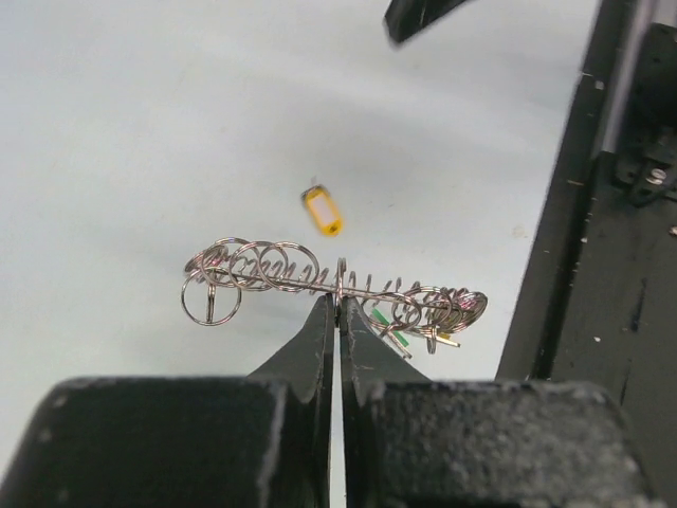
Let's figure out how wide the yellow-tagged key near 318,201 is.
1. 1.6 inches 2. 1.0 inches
2
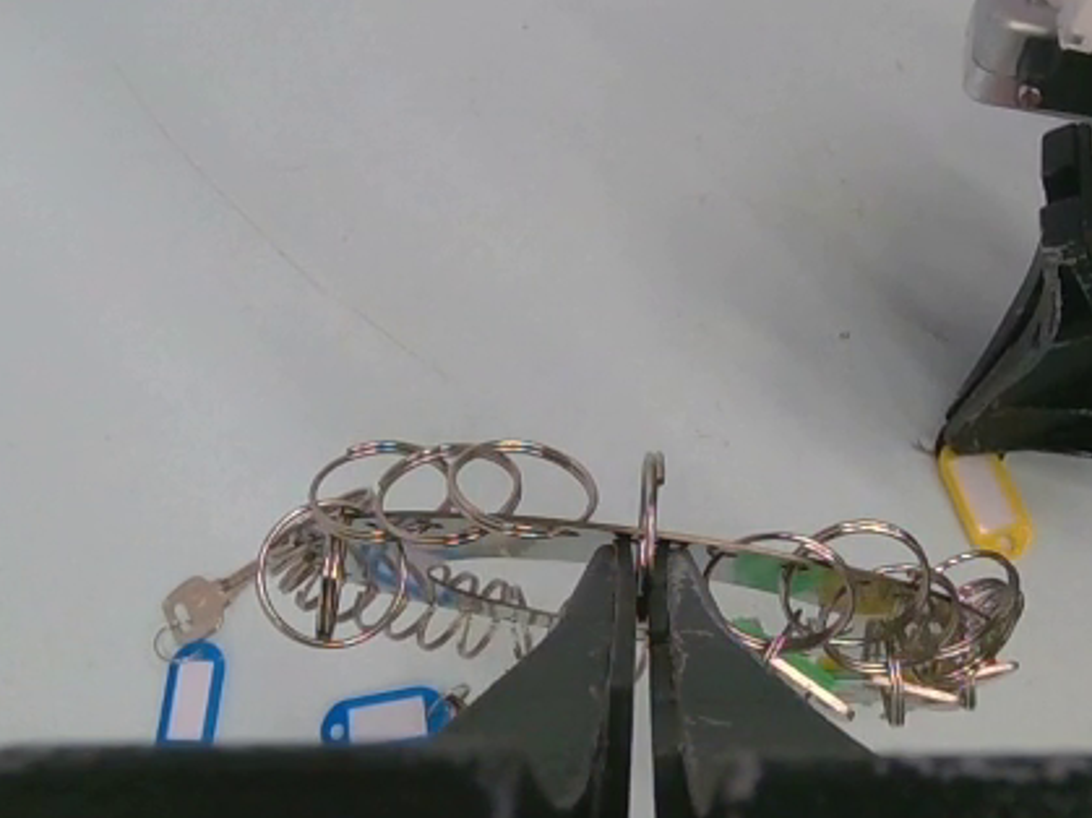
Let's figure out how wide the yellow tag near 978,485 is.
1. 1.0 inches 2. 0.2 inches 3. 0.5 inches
1
